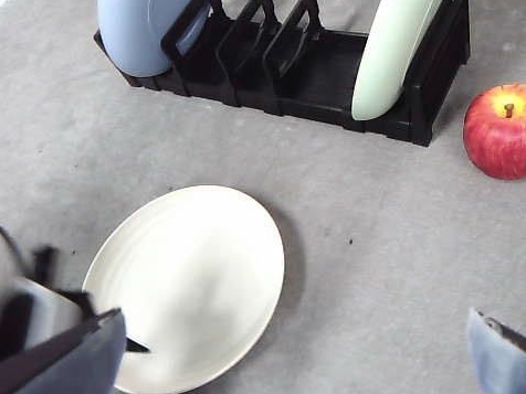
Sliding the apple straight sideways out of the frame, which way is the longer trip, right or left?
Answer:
left
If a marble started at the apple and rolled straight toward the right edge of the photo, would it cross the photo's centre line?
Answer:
no
